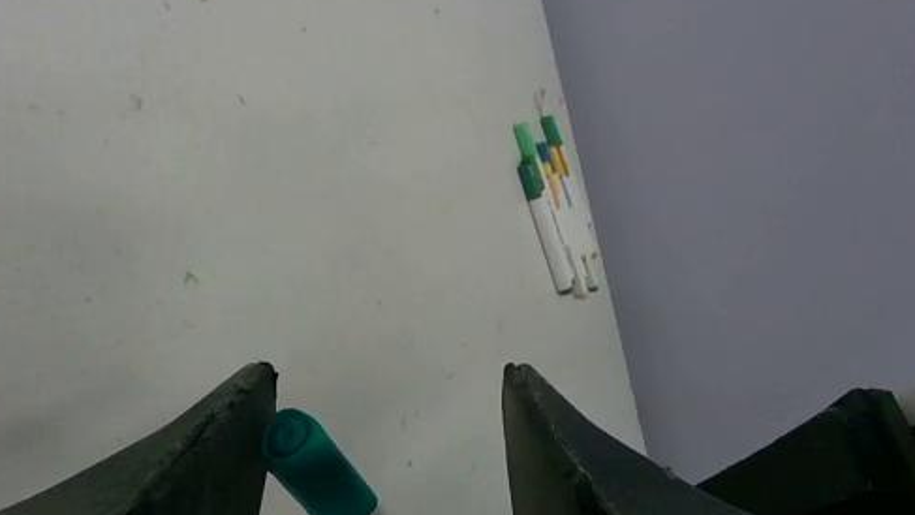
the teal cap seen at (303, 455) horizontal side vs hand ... left
